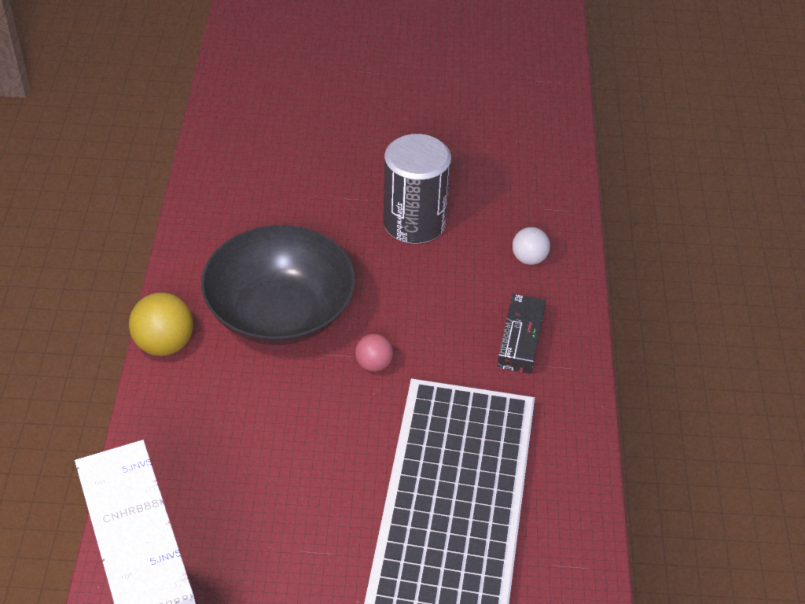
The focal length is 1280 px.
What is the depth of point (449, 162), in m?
1.416
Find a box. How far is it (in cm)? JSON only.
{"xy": [521, 333], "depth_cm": 136.6}
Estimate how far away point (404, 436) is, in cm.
128.4
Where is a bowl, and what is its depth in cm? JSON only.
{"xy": [277, 284], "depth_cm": 142.7}
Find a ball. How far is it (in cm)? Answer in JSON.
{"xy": [160, 324], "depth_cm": 131.3}
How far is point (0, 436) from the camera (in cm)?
203.5
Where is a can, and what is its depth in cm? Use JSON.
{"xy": [416, 188], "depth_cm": 140.9}
